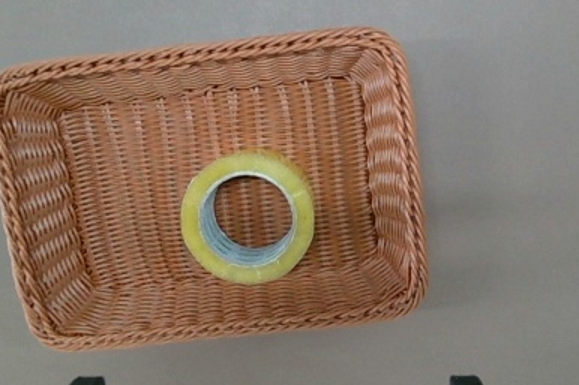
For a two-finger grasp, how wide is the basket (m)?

Approx. 0.239 metres

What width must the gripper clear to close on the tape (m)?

Approx. 0.110 metres

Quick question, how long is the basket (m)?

Approx. 0.342 metres

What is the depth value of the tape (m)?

Approx. 0.481 metres

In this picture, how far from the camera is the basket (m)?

Approx. 0.462 metres

